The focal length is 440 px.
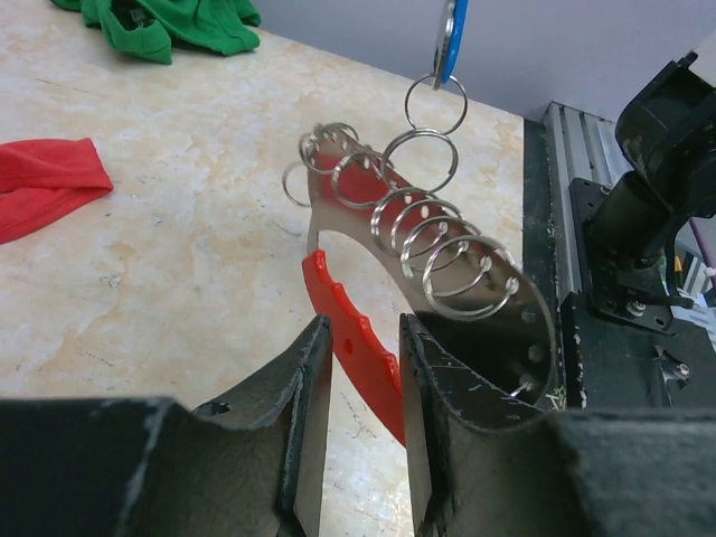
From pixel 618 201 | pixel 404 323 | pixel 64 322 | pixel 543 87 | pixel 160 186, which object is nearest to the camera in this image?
pixel 404 323

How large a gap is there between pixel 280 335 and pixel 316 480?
17.6 cm

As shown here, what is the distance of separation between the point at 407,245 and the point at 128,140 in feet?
1.033

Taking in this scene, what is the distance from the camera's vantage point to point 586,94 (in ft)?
2.007

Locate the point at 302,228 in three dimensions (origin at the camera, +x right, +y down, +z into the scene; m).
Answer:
(-0.047, -0.031, 0.338)

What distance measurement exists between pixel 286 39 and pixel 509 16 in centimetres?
29.7

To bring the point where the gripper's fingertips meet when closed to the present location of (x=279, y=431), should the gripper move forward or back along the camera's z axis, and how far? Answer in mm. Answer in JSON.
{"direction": "back", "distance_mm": 89}

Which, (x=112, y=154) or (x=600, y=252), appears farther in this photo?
(x=600, y=252)

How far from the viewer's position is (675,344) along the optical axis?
32.8 centimetres

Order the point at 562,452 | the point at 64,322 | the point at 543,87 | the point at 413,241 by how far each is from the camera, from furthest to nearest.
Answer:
1. the point at 543,87
2. the point at 64,322
3. the point at 413,241
4. the point at 562,452

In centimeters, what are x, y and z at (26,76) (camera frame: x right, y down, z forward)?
(-31.1, -17.8, 39.9)

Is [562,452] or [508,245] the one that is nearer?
[562,452]

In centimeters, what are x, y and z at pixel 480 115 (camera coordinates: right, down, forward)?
(14.8, -19.4, 55.0)

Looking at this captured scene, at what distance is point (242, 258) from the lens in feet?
0.997

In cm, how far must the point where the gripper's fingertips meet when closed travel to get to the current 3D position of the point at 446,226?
4.4

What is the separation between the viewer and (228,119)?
1.380 ft

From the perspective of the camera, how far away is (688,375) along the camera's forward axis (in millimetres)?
308

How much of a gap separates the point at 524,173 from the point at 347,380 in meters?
0.355

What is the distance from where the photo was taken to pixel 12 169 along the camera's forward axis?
285 mm

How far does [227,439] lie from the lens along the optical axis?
0.147 feet

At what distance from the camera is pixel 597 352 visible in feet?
1.021

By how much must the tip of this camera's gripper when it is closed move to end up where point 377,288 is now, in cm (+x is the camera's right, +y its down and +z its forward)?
(0.9, -0.6, 16.4)

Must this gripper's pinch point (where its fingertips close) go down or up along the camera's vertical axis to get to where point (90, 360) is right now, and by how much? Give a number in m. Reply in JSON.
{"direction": "down", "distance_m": 0.030}

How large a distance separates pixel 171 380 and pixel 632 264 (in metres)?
0.367

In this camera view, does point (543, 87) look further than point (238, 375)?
Yes

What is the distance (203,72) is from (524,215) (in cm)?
37.6

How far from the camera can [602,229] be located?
1.250 ft
